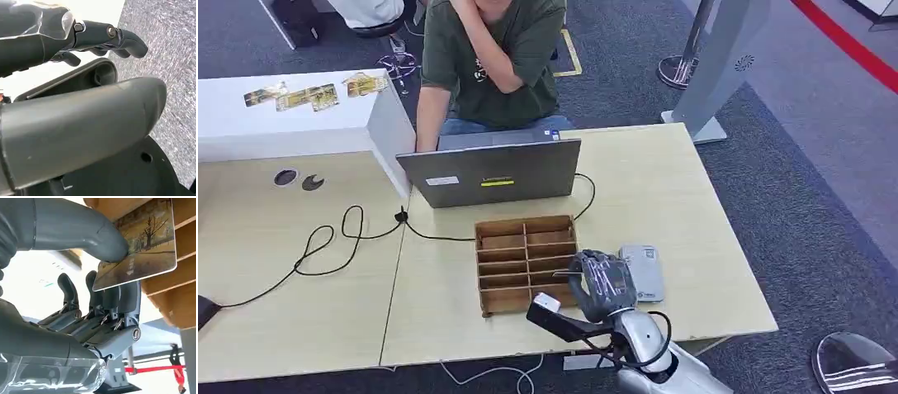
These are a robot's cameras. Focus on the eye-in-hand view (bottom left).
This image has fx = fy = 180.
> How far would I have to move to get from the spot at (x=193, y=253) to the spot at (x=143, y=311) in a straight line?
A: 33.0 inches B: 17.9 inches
B: 17.9 inches
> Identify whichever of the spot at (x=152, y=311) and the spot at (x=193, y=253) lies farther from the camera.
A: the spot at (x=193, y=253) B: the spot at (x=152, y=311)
B: the spot at (x=152, y=311)
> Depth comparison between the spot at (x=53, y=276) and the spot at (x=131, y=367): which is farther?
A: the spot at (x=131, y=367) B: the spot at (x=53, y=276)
A: the spot at (x=131, y=367)
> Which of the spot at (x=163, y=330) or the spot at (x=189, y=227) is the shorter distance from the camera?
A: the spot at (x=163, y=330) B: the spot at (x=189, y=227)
B: the spot at (x=189, y=227)
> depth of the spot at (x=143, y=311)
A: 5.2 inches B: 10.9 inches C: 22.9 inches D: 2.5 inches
C: 22.9 inches
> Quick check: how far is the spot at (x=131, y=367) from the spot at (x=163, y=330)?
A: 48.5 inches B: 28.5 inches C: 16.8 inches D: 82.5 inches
D: 82.5 inches
